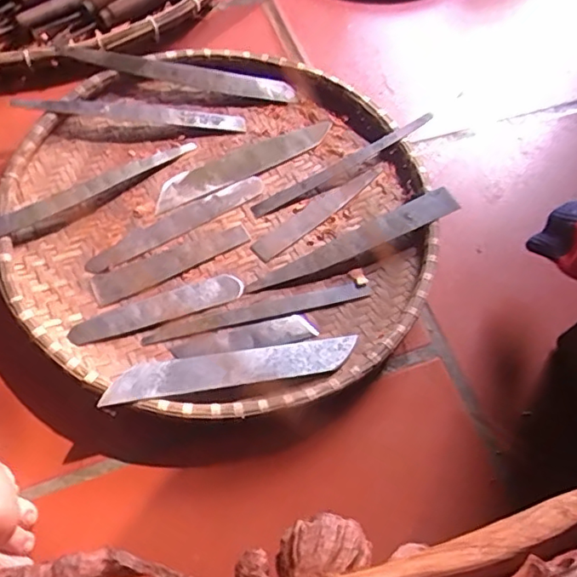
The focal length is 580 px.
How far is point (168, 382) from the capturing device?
392 mm

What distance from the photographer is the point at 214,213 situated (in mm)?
483

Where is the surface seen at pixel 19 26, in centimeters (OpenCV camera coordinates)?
(-24.4, -23.7, 52.5)

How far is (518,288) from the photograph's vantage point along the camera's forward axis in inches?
18.43

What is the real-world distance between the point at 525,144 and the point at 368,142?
152 mm

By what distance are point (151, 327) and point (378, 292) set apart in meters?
0.178

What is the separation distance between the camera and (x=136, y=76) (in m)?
0.511

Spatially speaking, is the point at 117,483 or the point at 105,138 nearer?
the point at 117,483

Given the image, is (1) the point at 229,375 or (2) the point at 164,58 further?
(2) the point at 164,58

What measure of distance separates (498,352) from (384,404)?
4.39 inches

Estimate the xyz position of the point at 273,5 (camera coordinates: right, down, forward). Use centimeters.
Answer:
(-1.5, -28.6, 58.6)

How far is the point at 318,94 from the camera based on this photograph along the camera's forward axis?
0.533 metres

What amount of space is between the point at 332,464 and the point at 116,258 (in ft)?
0.749

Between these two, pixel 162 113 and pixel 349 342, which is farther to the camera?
pixel 162 113

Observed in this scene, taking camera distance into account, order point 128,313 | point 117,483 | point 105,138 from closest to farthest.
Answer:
1. point 117,483
2. point 128,313
3. point 105,138

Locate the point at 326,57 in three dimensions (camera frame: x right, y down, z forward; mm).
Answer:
(38, -231, 580)

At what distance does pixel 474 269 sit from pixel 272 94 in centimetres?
24.0

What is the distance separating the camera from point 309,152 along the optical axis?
51.8 centimetres

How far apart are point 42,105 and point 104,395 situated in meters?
0.259

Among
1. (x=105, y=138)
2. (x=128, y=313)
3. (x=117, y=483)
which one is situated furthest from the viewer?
(x=105, y=138)

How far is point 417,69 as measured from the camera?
0.700m

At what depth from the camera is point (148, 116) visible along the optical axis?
0.509m

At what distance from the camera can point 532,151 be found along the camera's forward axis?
21.40 inches
